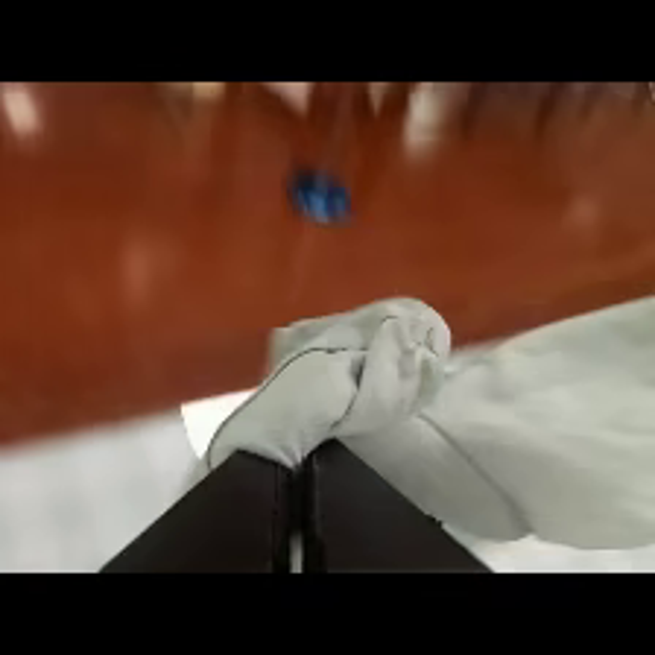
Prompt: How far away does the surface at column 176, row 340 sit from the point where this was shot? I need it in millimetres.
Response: 833 millimetres

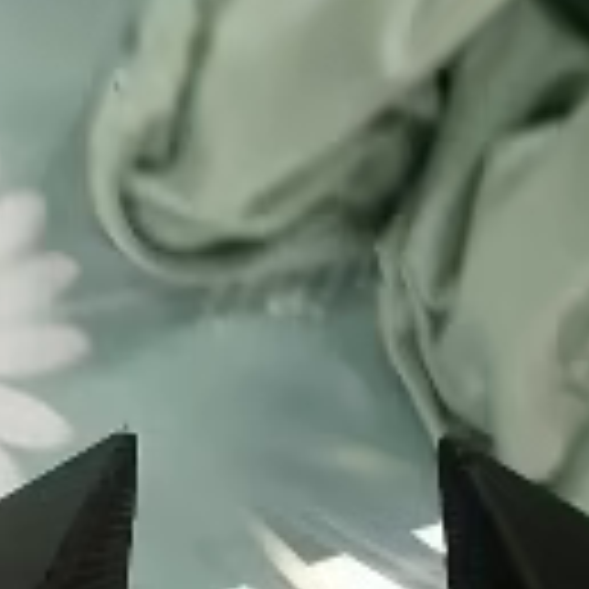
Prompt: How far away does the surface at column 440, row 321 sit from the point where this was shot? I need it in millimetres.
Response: 339 millimetres

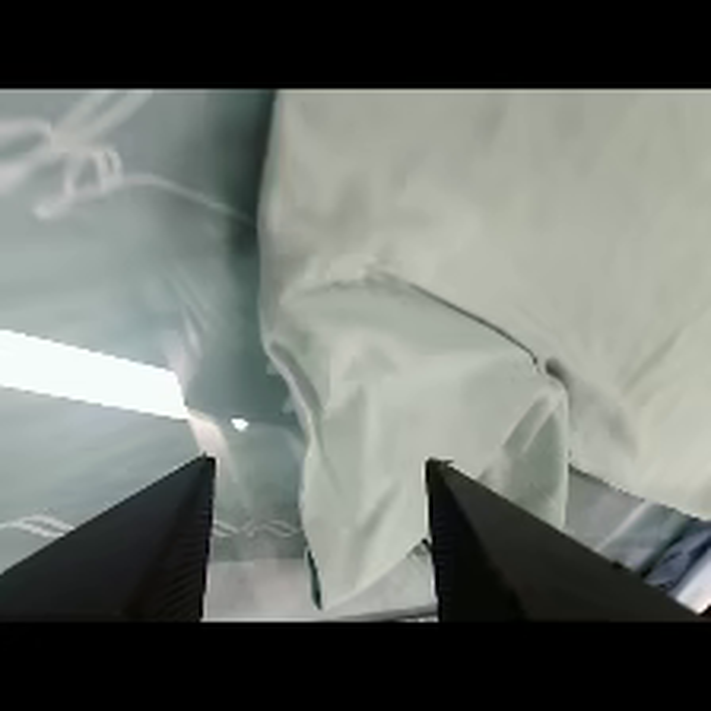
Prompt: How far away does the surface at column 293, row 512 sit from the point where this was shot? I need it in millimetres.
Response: 302 millimetres

